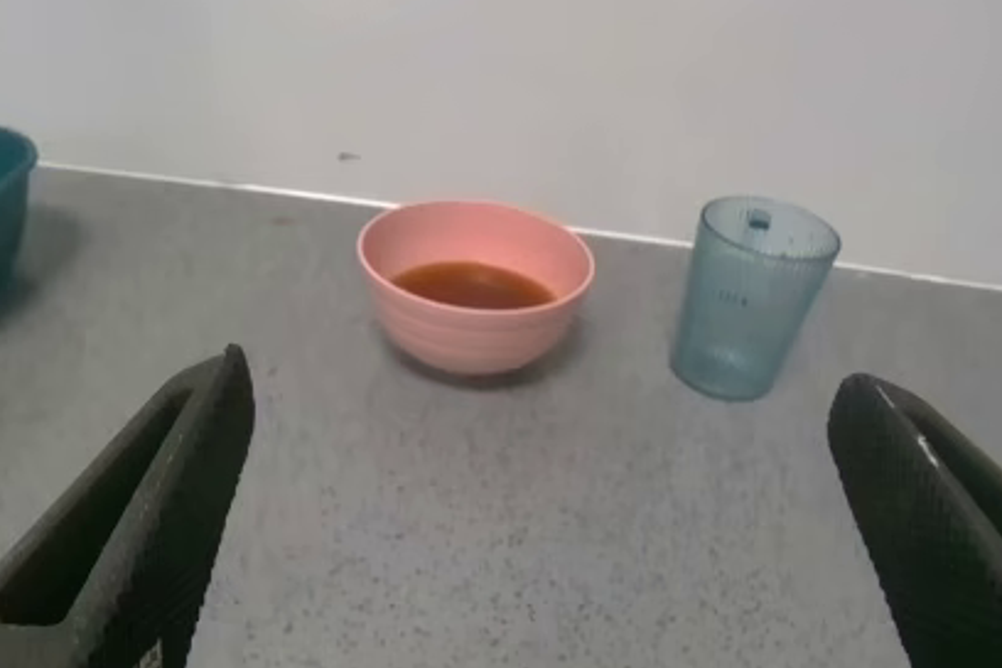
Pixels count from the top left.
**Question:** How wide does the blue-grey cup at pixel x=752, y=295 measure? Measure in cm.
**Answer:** Around 7.4 centimeters

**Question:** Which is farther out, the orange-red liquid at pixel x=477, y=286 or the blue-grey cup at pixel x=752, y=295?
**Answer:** The orange-red liquid

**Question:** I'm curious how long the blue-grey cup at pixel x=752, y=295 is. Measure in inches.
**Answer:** Around 5.1 inches

